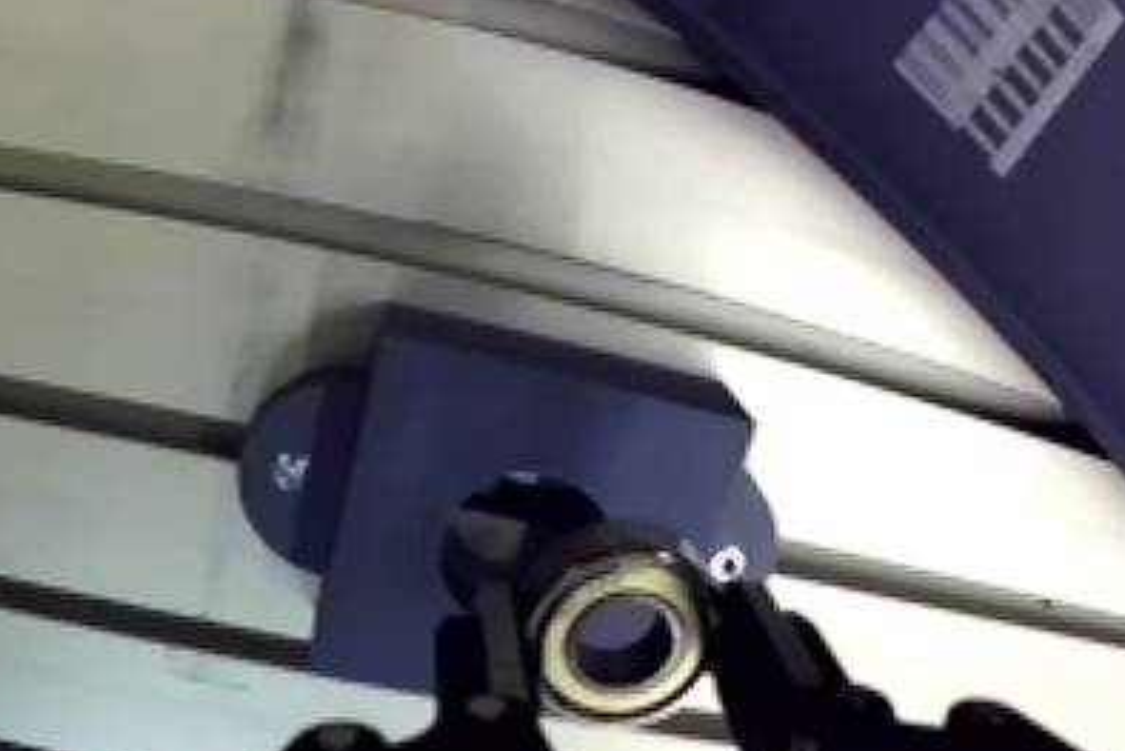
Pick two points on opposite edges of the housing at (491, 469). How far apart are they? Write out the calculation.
Physical span ≈ 10.1 cm
Edges: (270, 549), (724, 386)
Apparent span = √((724 - 270)² + (549 - 386)²) = 482 px
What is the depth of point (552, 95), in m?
0.20
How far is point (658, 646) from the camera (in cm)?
17.9
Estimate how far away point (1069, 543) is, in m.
0.25
